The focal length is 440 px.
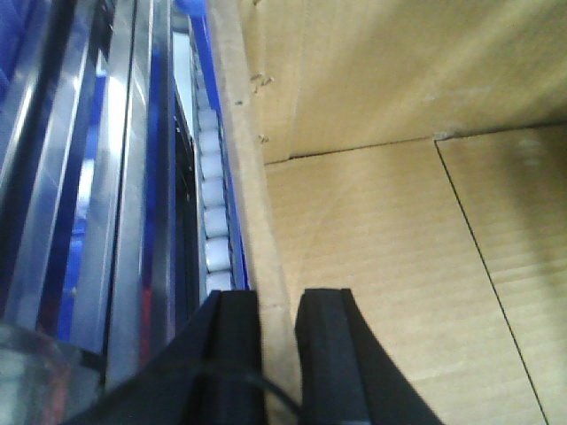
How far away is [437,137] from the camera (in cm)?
34.9

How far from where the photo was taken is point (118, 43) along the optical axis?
526 millimetres

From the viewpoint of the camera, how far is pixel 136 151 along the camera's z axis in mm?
428

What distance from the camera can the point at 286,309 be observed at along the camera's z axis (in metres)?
0.101

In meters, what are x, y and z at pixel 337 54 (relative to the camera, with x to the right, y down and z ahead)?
(0.036, -0.078, 0.246)

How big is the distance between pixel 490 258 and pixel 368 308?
0.096 meters

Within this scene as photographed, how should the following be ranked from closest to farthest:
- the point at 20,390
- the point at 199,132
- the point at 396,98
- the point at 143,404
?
the point at 143,404 → the point at 20,390 → the point at 396,98 → the point at 199,132

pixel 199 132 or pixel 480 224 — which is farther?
pixel 199 132

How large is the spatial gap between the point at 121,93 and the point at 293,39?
30.9 centimetres

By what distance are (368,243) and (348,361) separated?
236 mm

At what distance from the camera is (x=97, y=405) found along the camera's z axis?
0.065 metres

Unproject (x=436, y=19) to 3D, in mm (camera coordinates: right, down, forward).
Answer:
(87, -93, 235)

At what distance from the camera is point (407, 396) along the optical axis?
74 millimetres

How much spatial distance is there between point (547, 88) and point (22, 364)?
360mm

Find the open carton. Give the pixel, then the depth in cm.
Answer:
[399, 266], 30.5 cm

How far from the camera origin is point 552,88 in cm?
30.9

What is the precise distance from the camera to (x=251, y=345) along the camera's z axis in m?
0.093

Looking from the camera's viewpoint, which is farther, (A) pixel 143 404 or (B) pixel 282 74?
(B) pixel 282 74
